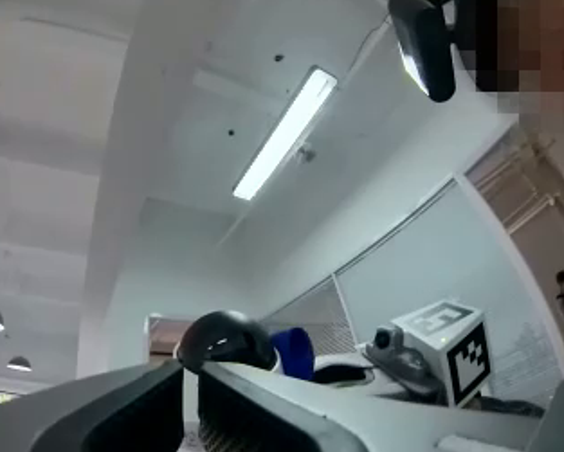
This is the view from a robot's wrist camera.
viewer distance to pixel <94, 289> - 1.44 m
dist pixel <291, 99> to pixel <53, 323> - 5.33 m
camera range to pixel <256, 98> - 2.40 m
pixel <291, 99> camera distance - 1.79 m
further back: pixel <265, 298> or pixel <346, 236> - Pixel <265, 298>
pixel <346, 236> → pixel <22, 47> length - 3.31 m
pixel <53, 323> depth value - 3.65 m
